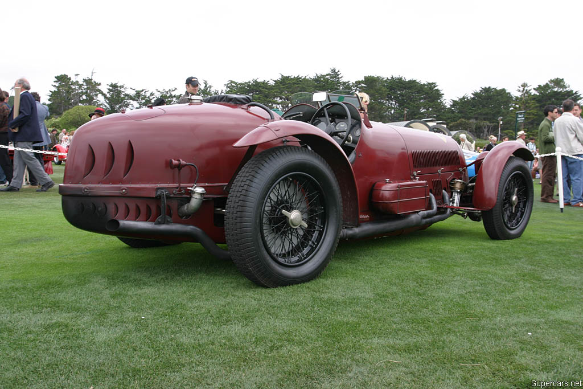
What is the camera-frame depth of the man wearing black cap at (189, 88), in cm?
489.1
